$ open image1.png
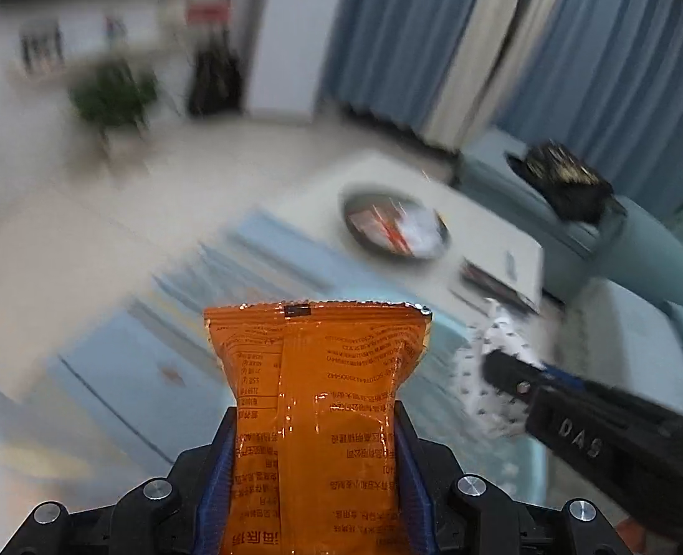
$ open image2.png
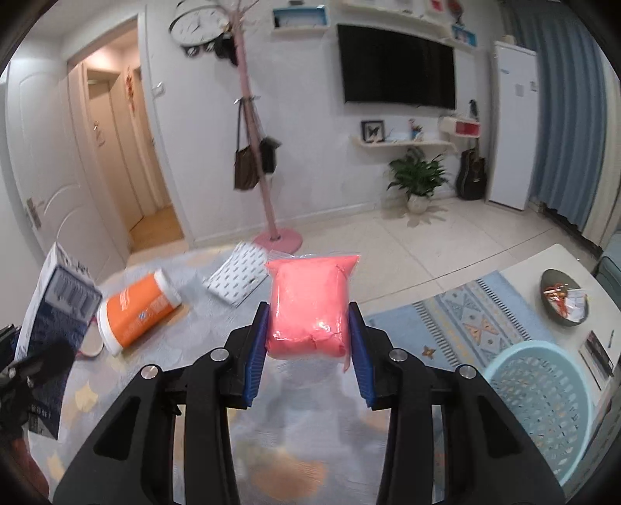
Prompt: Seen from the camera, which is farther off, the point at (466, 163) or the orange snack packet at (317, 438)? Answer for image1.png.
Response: point at (466, 163)

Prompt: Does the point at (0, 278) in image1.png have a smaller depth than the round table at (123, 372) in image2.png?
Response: No

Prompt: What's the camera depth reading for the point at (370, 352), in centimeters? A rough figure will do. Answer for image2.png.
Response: 8

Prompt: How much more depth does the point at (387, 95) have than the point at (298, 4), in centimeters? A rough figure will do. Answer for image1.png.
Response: 55

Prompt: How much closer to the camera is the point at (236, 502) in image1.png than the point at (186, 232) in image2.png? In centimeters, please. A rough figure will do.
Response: 165

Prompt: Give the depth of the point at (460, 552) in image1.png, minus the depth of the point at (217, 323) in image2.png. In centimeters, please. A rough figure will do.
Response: -19

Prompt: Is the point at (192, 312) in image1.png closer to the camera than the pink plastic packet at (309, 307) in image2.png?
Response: No

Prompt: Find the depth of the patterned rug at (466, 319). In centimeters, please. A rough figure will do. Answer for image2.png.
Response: 57

